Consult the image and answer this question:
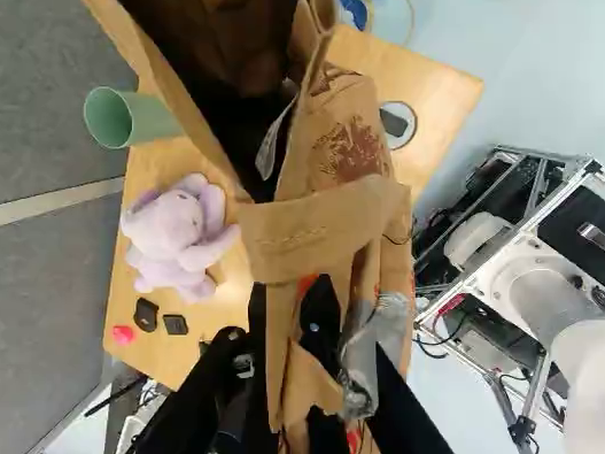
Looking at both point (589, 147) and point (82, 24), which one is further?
point (589, 147)

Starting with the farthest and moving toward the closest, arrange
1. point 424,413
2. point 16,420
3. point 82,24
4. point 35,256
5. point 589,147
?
point 589,147 > point 16,420 > point 35,256 > point 82,24 > point 424,413

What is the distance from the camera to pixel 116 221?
72.2cm

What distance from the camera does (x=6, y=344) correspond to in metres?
0.58

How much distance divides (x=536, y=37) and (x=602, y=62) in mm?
243

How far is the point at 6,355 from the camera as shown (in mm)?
589

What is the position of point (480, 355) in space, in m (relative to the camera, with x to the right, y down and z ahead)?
(0.518, 0.374, 0.825)

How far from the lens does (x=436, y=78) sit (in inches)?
17.40

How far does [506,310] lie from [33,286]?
1088 millimetres

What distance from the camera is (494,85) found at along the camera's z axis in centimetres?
101.6

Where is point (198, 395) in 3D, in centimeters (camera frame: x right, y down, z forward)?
(-3.8, 6.0, 9.9)

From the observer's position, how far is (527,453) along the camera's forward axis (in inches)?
23.32

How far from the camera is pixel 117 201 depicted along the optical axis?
694 mm

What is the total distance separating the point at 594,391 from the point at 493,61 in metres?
1.06

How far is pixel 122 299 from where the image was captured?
78.5 cm

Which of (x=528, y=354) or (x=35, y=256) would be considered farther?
(x=528, y=354)

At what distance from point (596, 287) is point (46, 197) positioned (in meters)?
1.18

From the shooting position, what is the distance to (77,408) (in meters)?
0.95

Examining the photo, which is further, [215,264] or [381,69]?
[215,264]

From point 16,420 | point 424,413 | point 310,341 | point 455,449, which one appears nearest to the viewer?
point 424,413

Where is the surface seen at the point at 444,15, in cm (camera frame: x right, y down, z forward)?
(51.4, -76.5, 97.2)

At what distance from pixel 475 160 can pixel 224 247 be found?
3.506 ft

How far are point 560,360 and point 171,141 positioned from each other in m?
0.83
